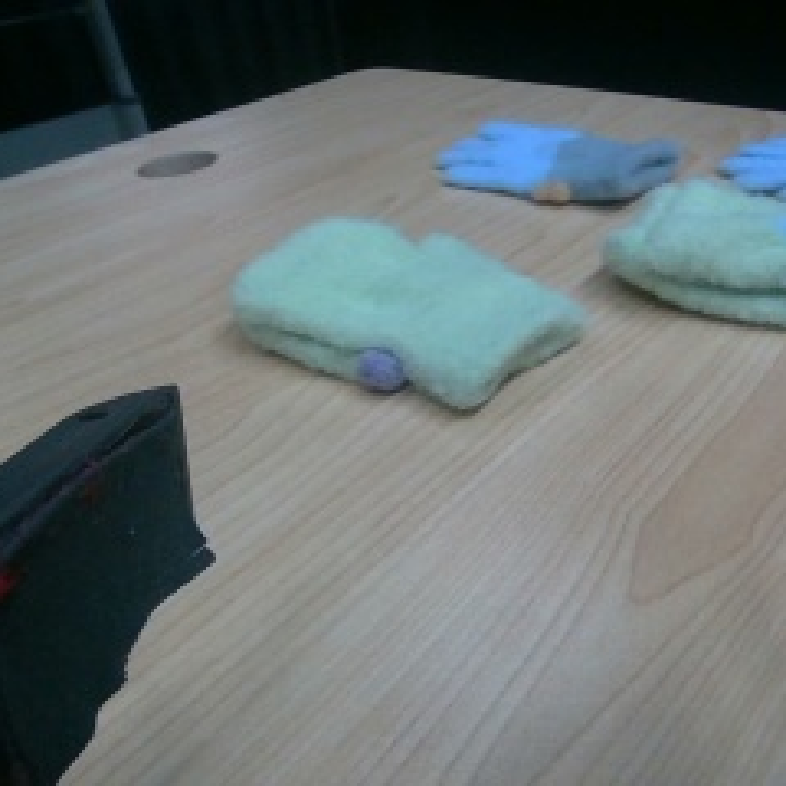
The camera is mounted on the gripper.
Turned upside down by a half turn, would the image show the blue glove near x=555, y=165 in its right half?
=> no
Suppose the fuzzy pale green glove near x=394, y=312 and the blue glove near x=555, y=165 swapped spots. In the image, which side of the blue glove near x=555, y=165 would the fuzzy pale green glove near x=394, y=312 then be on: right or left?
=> right
